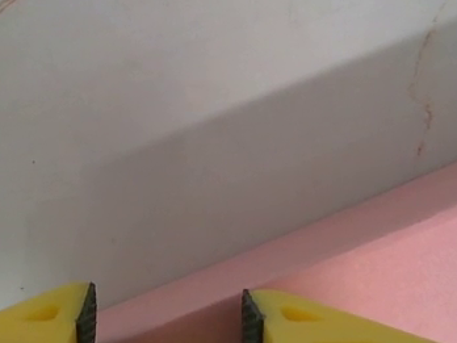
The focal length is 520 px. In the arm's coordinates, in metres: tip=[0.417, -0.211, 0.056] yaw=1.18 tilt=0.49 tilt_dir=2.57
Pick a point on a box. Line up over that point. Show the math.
Box: pixel (440, 267)
Spot straight below the gripper: (159, 264)
Offset right in the picture ≈ 0.051 m
Offset up in the picture ≈ 0.006 m
Picture right, in the arm's axes = (cos(yaw), sin(yaw)) = (cos(1.18), sin(1.18)) = (0.381, 0.925)
Picture up, in the arm's axes = (-sin(yaw), cos(yaw)) = (-0.925, 0.381)
Move = offset right * picture right + offset up * picture up = 0.051 * (0.381, 0.925) + 0.006 * (-0.925, 0.381) = (0.014, 0.049) m
New position = tip + move = (0.417, -0.211) + (0.014, 0.049) = (0.431, -0.162) m
Distance to move = sqrt(0.014^2 + 0.049^2) = 0.051 m
Lined up to begin with (within 0.02 m)? 0.051 >= 0.02, so no
